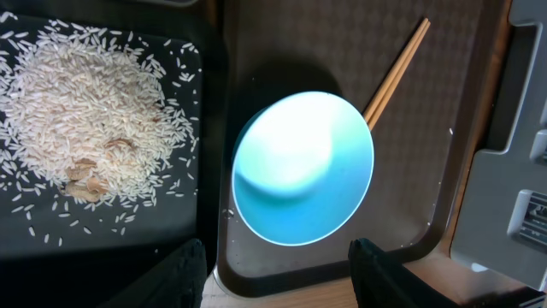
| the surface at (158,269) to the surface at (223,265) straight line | 19.4 cm |
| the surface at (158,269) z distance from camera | 7.2 cm |
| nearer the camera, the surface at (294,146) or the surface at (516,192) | the surface at (294,146) |
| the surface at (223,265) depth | 25.2 cm |
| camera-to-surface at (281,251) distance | 27.6 cm |
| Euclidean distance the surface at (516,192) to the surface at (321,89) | 27.5 cm |
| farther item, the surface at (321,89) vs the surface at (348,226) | the surface at (348,226) |
